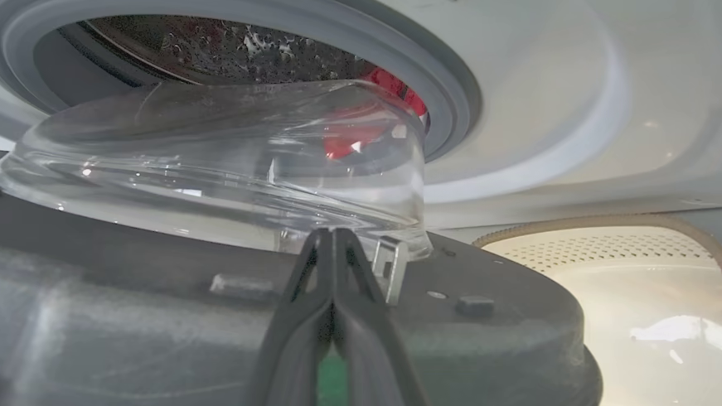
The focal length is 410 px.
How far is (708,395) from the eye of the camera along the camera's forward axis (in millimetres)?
411

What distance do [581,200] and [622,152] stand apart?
10.5 cm

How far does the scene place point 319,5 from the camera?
180 millimetres

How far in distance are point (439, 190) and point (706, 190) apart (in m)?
0.207

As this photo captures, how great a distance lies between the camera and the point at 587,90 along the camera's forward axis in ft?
0.722

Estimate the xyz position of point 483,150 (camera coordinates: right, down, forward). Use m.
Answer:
(0.090, -0.039, 0.327)

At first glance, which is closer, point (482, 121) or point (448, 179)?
point (482, 121)

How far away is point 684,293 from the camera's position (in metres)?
0.444

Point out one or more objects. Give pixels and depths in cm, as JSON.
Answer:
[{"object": "basket", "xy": [615, 221], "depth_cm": 38.7}]

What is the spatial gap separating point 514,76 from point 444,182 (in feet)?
0.687

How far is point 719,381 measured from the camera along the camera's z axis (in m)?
0.408

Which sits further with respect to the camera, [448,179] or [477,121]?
[448,179]

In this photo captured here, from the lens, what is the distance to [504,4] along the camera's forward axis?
0.171 m

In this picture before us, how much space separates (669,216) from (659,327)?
0.567ft

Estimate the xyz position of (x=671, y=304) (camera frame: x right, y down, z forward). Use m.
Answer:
(0.326, 0.108, 0.458)

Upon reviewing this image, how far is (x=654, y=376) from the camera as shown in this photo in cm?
45.3

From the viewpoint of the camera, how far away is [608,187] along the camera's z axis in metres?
0.332
